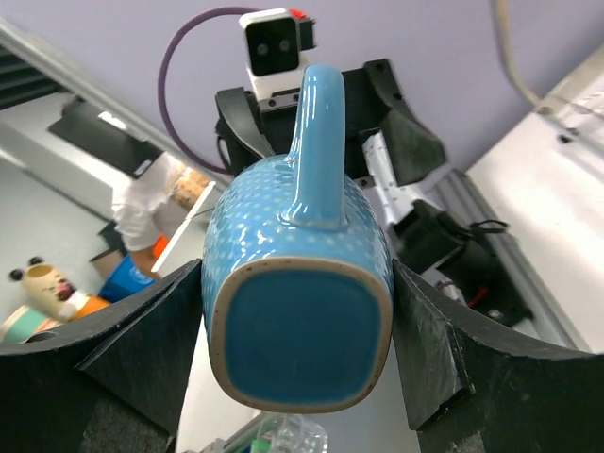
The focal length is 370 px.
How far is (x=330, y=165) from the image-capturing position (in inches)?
4.18

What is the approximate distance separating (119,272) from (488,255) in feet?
8.109

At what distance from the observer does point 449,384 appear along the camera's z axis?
0.082 meters

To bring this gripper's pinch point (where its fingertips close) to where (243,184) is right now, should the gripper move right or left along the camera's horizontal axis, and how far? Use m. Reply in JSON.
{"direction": "left", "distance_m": 0.019}

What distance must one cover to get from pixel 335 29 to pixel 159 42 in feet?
1.029

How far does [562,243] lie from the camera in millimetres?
448

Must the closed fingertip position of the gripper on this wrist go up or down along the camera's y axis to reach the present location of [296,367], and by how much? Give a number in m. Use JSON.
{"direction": "down", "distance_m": 0.021}

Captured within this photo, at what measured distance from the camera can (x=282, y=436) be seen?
0.631 m

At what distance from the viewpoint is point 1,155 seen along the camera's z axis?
9.036ft

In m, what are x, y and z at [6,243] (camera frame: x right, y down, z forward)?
(-1.937, 0.123, 2.340)

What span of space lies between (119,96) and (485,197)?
27.63 inches

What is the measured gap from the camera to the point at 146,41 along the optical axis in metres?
0.657

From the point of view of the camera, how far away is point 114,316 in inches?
3.50

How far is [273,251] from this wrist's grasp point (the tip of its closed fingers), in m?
0.057

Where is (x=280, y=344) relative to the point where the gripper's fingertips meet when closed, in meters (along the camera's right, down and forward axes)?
(-0.002, 0.014, -0.049)

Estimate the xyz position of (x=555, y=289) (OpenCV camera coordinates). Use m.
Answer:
(0.282, 0.074, 0.421)

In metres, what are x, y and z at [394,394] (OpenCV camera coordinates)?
(0.123, 0.248, 0.536)

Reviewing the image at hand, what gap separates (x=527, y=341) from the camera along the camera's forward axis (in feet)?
0.240

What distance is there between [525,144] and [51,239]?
2.883m

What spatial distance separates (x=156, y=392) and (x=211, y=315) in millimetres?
28

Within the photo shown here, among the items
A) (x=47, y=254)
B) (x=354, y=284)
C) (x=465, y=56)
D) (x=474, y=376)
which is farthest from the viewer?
(x=47, y=254)

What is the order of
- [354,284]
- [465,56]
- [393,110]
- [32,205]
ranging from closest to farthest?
[354,284], [393,110], [465,56], [32,205]

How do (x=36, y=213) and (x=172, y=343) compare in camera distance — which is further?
(x=36, y=213)

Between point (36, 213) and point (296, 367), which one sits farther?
point (36, 213)

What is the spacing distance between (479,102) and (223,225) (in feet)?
2.296

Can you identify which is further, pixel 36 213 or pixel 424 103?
pixel 36 213

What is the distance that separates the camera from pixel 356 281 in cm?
9.5
